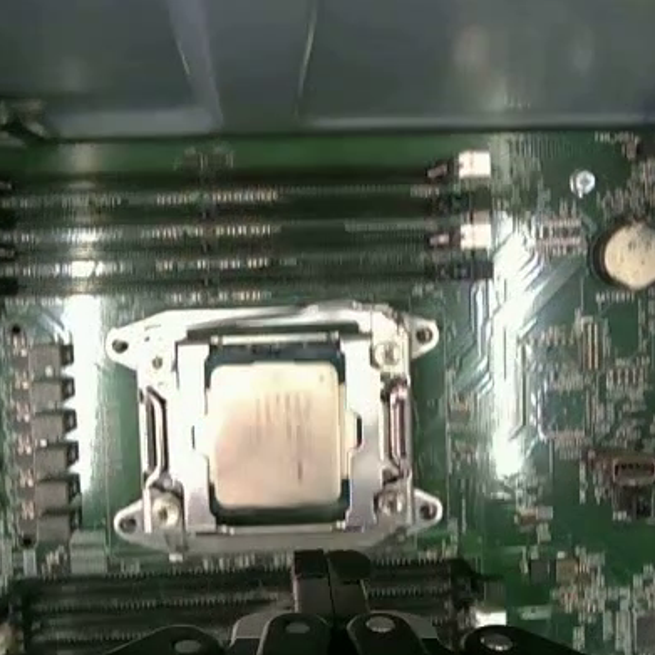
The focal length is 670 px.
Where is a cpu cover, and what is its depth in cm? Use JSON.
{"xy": [193, 366], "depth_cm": 20.0}
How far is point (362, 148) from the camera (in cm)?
20.4
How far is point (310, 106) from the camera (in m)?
0.18
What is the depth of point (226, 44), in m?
0.14
